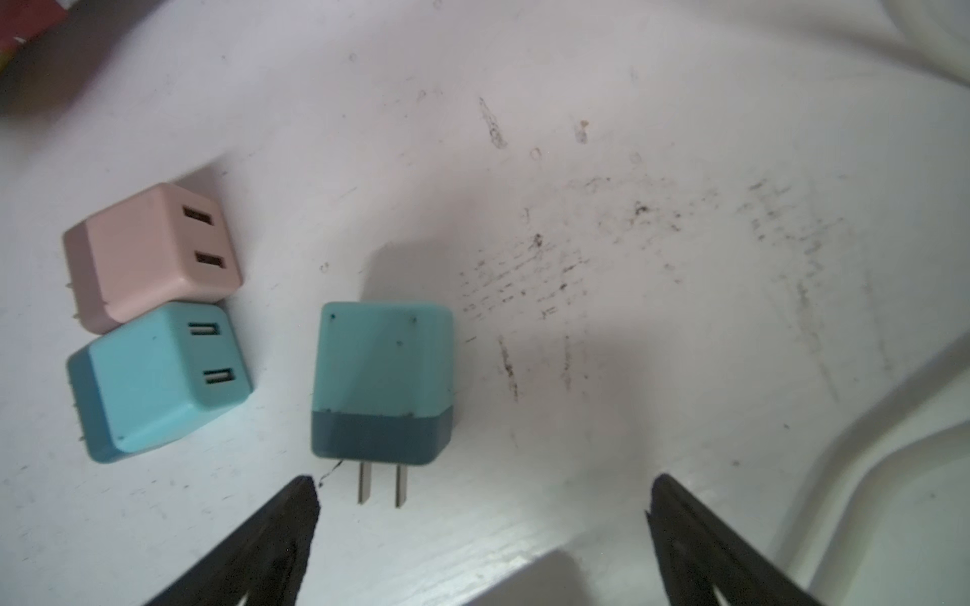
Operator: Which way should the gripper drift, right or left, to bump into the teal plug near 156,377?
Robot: left
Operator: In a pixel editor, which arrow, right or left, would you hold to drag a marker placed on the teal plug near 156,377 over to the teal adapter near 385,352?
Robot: right
